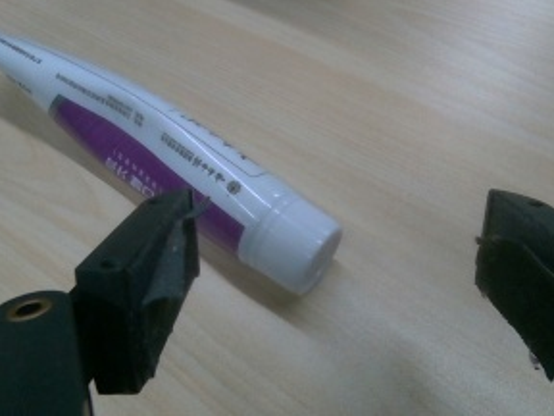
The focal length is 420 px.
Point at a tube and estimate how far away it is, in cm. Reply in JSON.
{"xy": [160, 151], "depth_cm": 14.9}
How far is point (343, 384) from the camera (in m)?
0.130
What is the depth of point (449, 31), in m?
0.234
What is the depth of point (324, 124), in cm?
19.4
